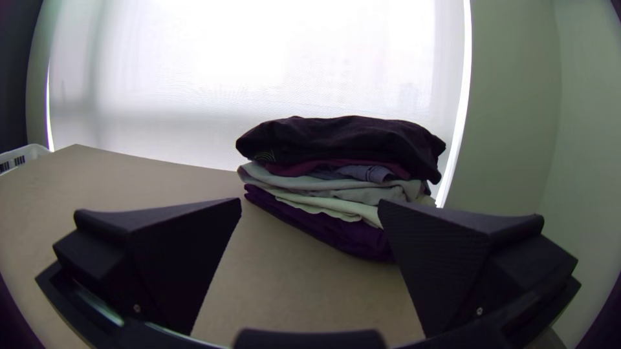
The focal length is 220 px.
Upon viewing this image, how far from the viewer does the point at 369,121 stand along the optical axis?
1.025 ft

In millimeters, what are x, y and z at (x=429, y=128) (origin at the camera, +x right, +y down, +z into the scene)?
(390, -65, 660)

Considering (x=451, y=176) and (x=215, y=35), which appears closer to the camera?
(x=215, y=35)

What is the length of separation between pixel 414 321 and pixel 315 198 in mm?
212

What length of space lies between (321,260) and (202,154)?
0.52 m

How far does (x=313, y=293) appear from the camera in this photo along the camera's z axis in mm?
213

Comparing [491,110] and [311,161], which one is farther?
[491,110]

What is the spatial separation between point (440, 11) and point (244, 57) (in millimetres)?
664

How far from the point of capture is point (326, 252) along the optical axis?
0.29 metres

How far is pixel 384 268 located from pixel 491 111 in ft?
2.32

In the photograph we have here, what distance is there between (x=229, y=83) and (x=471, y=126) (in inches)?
30.94

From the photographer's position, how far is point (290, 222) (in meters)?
0.35

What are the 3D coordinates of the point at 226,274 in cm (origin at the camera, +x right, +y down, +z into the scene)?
(-10.1, 15.2, 22.2)

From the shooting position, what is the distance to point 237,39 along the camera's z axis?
559 mm

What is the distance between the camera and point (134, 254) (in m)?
0.04

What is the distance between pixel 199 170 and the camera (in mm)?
529

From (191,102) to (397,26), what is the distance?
668mm

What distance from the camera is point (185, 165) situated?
21.19 inches

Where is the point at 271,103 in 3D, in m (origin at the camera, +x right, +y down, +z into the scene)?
(-0.112, -0.125, 0.613)

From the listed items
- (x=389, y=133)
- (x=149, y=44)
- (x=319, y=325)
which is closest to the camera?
(x=319, y=325)

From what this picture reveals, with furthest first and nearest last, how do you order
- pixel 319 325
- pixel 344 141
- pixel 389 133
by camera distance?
pixel 344 141, pixel 389 133, pixel 319 325

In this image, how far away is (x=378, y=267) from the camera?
0.855 feet
